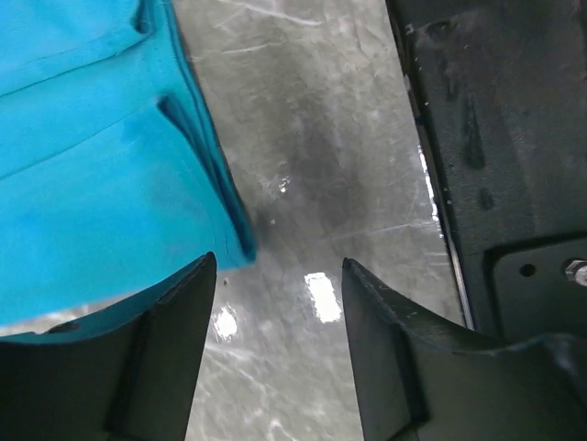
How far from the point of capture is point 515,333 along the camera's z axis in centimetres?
17.2

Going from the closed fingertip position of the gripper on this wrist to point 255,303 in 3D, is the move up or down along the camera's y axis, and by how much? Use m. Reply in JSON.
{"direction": "down", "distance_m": 0.028}

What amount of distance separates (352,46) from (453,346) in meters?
0.147

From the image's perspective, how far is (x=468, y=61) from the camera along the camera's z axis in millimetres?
156

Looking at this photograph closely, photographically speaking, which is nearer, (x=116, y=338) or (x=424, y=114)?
(x=116, y=338)

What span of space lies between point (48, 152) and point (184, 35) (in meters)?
0.105

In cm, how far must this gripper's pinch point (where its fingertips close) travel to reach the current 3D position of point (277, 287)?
5.2

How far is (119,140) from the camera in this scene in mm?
191

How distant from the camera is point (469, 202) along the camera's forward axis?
16.9cm

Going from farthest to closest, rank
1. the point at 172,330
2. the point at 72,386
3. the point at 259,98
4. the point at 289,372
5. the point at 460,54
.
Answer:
the point at 289,372, the point at 259,98, the point at 460,54, the point at 172,330, the point at 72,386

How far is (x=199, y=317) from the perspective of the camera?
0.409 feet

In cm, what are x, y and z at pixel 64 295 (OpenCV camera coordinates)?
(-14.2, 4.5, 22.2)

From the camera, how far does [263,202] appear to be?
190 mm

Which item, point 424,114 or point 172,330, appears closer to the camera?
point 172,330

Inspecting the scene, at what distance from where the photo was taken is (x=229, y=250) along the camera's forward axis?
0.192 m

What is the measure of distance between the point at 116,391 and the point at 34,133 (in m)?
0.196

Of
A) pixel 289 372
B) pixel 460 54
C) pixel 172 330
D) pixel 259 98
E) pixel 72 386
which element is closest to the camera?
pixel 72 386

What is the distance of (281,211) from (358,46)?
8.7cm

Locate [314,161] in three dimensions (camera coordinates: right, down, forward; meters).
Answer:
(0.011, -0.031, 0.180)

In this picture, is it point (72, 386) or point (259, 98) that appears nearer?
point (72, 386)

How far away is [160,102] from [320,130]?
8.2 centimetres

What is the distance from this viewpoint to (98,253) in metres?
0.210

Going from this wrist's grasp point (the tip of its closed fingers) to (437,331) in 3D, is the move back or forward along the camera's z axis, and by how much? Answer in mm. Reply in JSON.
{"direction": "back", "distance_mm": 74}

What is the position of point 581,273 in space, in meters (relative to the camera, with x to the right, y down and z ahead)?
(0.131, 0.023, 0.161)

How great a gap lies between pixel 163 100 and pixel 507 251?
183 millimetres

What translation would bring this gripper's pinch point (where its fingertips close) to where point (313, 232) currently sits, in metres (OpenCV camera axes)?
(0.017, -0.012, 0.039)

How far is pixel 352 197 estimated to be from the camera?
181 millimetres
